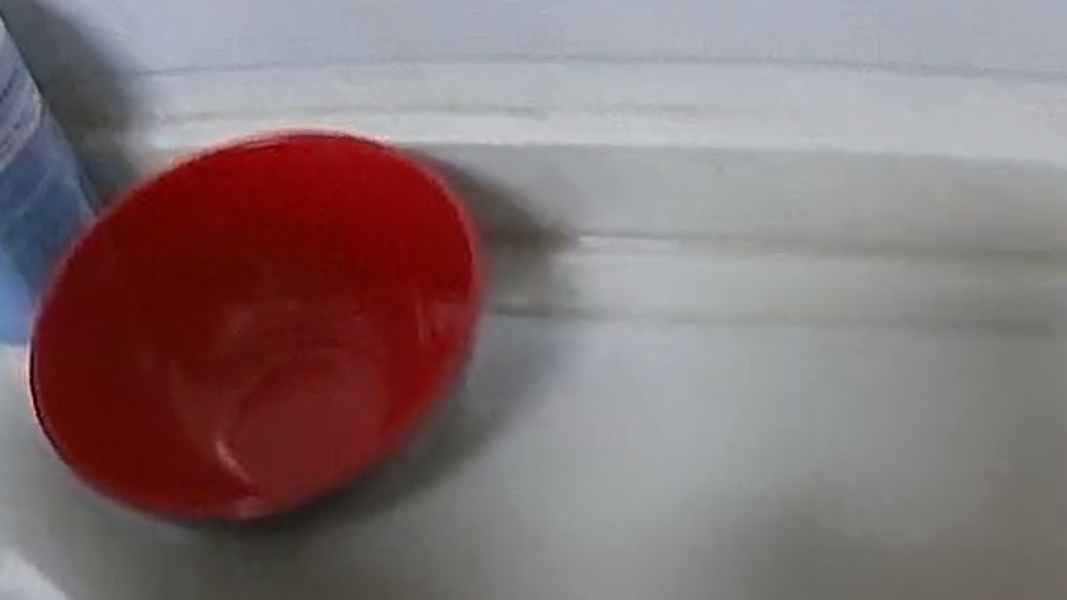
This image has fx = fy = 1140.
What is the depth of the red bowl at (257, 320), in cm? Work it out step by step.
Physical span: about 9.7 cm
Edges: (176, 165), (337, 487)
Span in pixels = sqrt((337 - 176)^2 + (487 - 165)^2) = 360 px
Depth = focal length * physical span / span in pixels = 1140 * 9.7 / 360 = 30.7 cm
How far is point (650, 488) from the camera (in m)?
0.292
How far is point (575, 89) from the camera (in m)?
0.310
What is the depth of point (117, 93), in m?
0.330
